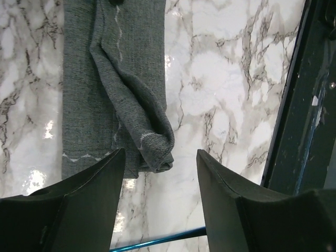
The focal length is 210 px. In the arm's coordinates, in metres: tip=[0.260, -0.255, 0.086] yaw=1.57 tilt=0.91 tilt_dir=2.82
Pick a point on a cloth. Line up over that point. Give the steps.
Cloth: at (105, 79)
Spot straight below the gripper: (160, 154)
Offset right in the picture ≈ -0.034 m
Offset up in the picture ≈ 0.060 m
Picture right, in the arm's axes = (cos(yaw), sin(yaw)) = (cos(1.57), sin(1.57)) = (0.001, 1.000)
Picture up, in the arm's axes = (-sin(yaw), cos(yaw)) = (-1.000, 0.001)
Move = offset right × picture right + offset up × picture up = -0.034 × (0.001, 1.000) + 0.060 × (-1.000, 0.001) = (-0.060, -0.034) m
New position = tip + move = (0.260, -0.255) + (-0.060, -0.034) = (0.200, -0.289) m
Distance to move = √((-0.060)² + (-0.034)²) = 0.069 m
Lined up before moving (within 0.02 m)? 0.069 ≥ 0.02, so no
